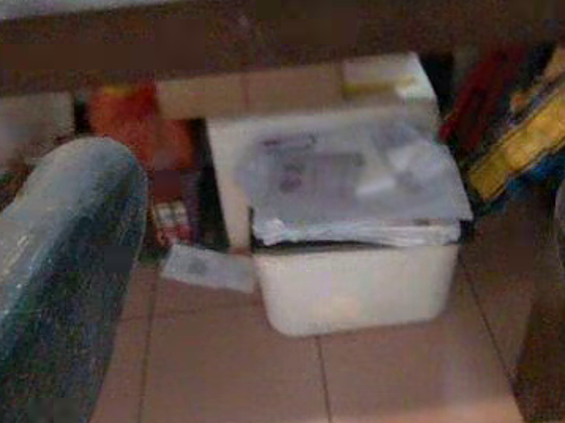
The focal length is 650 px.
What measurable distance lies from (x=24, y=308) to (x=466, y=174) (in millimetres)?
1088

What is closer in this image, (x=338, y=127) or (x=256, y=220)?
(x=256, y=220)

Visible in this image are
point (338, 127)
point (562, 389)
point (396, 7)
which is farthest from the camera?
point (338, 127)

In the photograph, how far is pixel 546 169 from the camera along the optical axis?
3.198 ft

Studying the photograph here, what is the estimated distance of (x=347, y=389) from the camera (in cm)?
101.4

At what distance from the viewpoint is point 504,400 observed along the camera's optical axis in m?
0.976

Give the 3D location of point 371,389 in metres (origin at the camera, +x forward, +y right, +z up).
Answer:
(1.010, 0.137, -0.269)

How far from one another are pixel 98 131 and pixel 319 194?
1.377 ft

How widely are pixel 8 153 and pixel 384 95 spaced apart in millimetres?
657

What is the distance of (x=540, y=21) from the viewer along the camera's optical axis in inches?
19.14

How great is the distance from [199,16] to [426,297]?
69.7 centimetres

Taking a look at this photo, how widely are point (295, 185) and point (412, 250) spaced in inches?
7.68

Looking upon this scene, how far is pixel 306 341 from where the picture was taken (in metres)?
1.084

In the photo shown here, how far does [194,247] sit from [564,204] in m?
1.152

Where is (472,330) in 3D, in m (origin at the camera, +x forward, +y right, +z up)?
(1.069, 0.313, -0.194)

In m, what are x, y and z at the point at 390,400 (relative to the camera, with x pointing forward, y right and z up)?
(0.994, 0.163, -0.281)

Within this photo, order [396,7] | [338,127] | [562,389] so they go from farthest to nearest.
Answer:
[338,127] > [562,389] > [396,7]

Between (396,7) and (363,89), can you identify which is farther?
(363,89)

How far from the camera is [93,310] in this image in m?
0.081

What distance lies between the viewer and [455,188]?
3.052ft

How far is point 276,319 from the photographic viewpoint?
106.5 cm

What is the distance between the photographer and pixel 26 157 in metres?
1.161

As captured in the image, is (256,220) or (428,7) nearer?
(428,7)
